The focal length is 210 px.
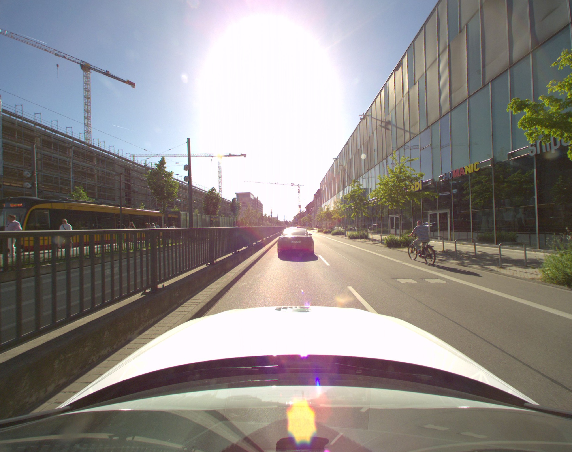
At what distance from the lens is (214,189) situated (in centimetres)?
2514

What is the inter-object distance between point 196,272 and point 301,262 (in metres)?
5.00

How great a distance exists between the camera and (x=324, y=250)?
43.6 feet

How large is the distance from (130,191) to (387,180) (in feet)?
216

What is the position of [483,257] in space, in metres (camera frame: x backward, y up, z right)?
(-9.28, -1.38, 8.37)

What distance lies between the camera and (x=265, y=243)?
1546cm

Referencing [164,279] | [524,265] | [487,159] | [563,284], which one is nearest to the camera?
[164,279]

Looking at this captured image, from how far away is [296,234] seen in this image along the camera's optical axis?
10.8 meters

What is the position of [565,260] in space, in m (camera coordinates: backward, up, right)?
(-5.41, -0.89, 6.95)

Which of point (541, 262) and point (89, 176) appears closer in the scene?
point (541, 262)

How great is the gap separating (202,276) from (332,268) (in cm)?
460

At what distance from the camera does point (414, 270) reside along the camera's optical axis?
736cm

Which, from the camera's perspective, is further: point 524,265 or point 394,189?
point 394,189

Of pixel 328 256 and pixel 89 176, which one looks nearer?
pixel 328 256

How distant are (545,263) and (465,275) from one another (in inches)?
72.0

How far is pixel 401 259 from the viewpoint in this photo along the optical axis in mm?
9840

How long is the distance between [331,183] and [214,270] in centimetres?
5711

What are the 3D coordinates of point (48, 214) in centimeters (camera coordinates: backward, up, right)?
(-1265, 61, -1425)

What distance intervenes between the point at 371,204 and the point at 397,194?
11004mm

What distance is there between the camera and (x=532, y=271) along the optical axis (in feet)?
21.7

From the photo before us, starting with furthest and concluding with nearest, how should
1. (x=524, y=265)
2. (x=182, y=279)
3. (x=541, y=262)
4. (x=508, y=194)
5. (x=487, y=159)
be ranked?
1. (x=508, y=194)
2. (x=487, y=159)
3. (x=524, y=265)
4. (x=541, y=262)
5. (x=182, y=279)

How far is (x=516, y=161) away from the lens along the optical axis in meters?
10.6

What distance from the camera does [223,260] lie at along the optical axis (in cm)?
651
